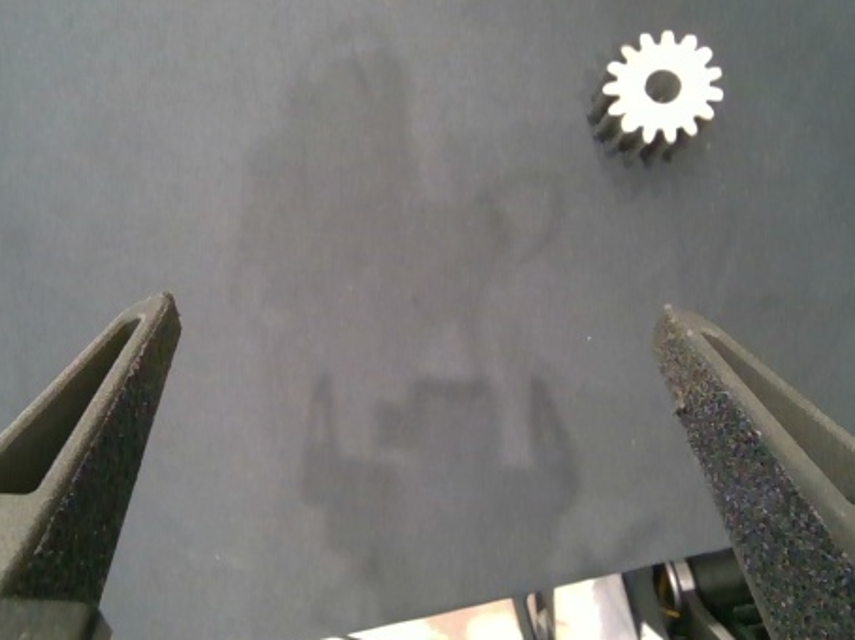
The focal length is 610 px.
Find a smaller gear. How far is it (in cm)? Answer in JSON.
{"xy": [656, 96], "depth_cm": 28.6}
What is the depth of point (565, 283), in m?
0.303
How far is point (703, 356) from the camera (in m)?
0.106
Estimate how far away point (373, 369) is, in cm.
31.2
